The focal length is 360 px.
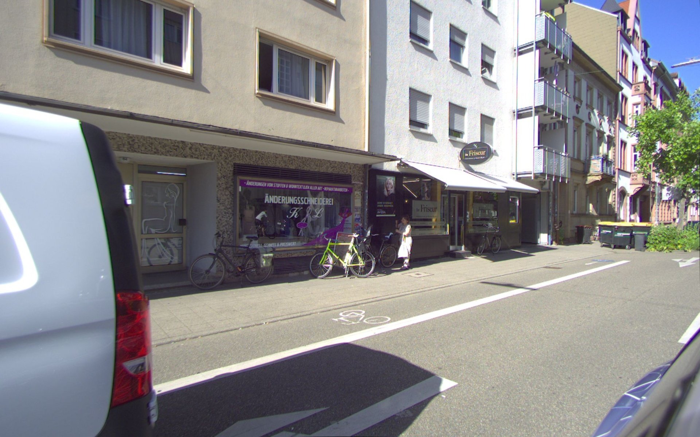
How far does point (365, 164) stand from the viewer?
10.5 m

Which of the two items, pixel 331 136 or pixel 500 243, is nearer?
pixel 331 136

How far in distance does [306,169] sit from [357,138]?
1.98 meters

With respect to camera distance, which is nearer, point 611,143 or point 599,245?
point 599,245

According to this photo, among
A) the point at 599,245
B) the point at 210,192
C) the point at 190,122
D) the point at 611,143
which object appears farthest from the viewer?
the point at 611,143

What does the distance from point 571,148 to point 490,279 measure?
16.1m

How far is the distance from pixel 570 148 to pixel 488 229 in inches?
425

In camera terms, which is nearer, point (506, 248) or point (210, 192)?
point (210, 192)

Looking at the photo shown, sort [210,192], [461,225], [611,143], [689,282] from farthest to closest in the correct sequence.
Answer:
[611,143]
[461,225]
[689,282]
[210,192]

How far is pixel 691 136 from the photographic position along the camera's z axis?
691 inches

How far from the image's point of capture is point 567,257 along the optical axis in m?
14.1

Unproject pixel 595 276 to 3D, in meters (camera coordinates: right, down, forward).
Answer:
(6.60, 1.58, 9.55)

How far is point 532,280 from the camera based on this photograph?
8993 millimetres

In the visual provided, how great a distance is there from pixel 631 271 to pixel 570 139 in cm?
1284

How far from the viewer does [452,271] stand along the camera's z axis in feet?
33.6

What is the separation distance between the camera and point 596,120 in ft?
78.1

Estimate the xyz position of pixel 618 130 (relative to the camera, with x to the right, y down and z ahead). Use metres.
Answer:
(20.55, -6.10, 27.20)

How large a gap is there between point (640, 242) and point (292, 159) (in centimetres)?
1889

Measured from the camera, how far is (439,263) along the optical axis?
450 inches

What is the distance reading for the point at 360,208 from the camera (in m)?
10.4

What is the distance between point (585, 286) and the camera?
321 inches

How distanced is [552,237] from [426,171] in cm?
1193

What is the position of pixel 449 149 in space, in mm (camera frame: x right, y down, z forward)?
(3780, -2255, 13158)
